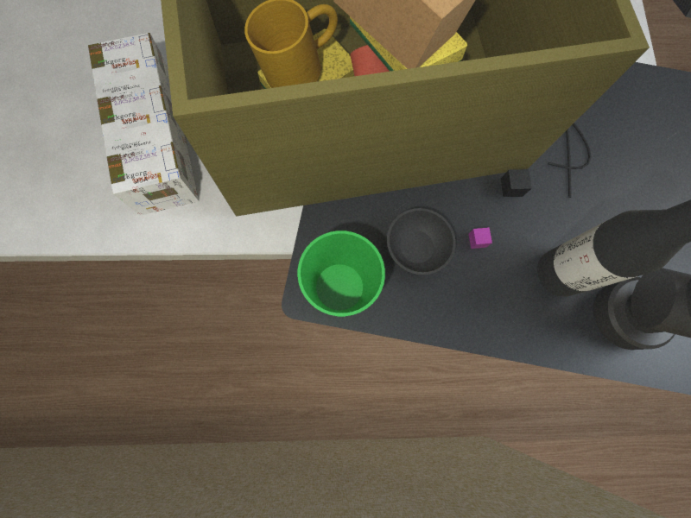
Let me check the distance from the mug seen at [281, 33] to the point at [452, 440]. [cm] Round it. Leave out the unit.
Answer:
115
From where the camera is, is the bowl seen at [421, 241] the more distant one compared to the point at [662, 24]?
Answer:
no
Which has more distance from the camera: the mug seen at [281, 33] or the point at [387, 78]?
Answer:
mug seen at [281, 33]
